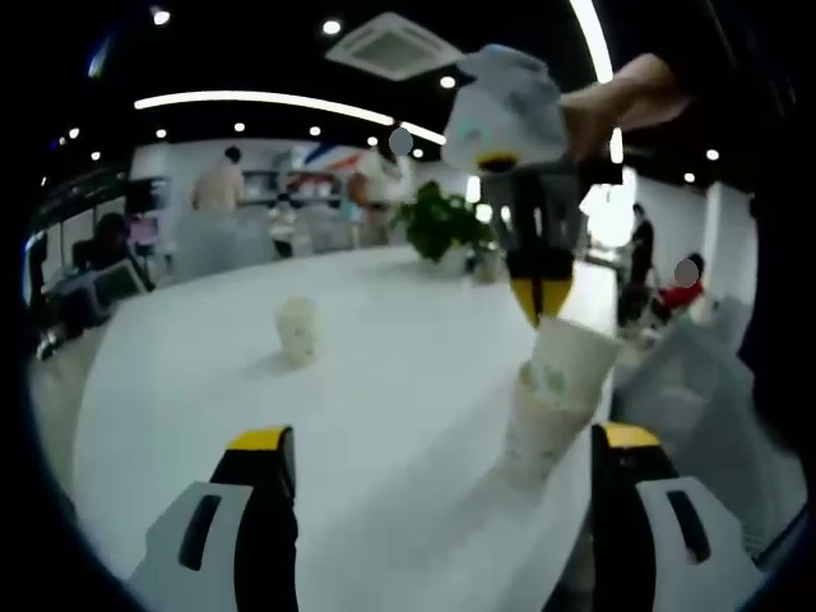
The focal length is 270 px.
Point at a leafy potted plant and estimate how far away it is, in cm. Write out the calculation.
Position in the image: (443, 228)
Endpoints: (418, 251), (467, 205)
Span in pixels = sqrt((467 - 418)**2 + (251 - 205)**2) = 67 px
Actual span ~ 21.8 cm
Depth = focal length * actual span / span in pixels = 270 * 21.8 / 67 = 87.9 cm
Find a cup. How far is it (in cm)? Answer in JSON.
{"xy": [296, 319], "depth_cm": 32.2}
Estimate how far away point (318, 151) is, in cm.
437.9
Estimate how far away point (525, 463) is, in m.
0.20
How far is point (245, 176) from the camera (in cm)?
343.6
